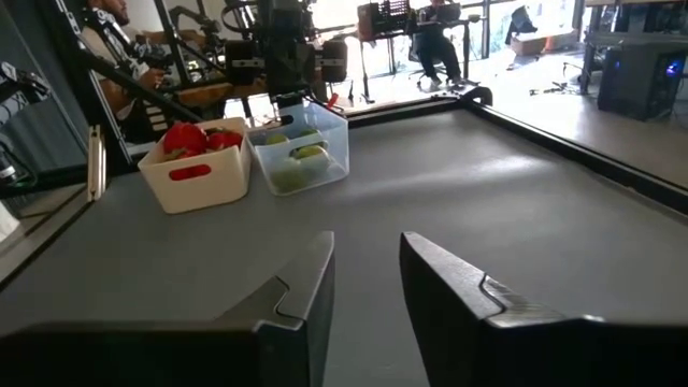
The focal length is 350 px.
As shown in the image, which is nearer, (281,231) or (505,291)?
(505,291)

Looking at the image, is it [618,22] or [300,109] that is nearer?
[300,109]

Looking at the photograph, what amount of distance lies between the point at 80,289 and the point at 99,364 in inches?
17.48

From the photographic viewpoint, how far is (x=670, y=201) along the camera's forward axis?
360 millimetres

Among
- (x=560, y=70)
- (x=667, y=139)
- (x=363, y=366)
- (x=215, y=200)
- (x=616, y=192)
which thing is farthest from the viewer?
(x=560, y=70)

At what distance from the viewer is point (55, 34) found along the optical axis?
60.0 centimetres

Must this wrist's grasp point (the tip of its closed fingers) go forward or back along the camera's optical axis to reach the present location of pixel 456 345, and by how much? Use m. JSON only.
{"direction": "back", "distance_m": 0.042}

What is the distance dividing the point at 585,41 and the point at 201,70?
146.12 inches

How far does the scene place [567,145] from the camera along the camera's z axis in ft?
1.613

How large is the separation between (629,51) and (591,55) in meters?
0.548

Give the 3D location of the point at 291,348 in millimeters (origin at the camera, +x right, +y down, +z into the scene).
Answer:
(-8, 24, 53)

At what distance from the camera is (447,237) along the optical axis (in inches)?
14.57

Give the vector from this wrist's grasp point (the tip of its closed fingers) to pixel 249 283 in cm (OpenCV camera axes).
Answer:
(-10.5, 7.1, 23.9)

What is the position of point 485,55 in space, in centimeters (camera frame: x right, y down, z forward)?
(173.1, -169.3, 424.8)

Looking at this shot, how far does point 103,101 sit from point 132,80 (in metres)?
0.069

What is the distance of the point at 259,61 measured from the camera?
0.520 metres

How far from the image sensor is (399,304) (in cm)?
29.8

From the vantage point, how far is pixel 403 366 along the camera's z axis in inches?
9.81

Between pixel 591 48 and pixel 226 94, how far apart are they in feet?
11.975

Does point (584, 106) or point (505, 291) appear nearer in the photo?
point (505, 291)

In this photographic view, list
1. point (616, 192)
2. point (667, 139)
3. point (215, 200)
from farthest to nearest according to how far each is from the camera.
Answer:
point (667, 139)
point (215, 200)
point (616, 192)

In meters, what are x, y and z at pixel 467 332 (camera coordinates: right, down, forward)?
(0.022, 0.025, 0.062)

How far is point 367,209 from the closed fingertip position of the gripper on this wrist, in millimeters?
334

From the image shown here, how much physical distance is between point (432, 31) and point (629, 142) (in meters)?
2.210

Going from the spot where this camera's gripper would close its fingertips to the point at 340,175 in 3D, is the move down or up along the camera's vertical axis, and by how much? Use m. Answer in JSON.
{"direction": "up", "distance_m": 0.046}

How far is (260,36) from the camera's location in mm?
502

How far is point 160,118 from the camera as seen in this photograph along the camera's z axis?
203.3cm
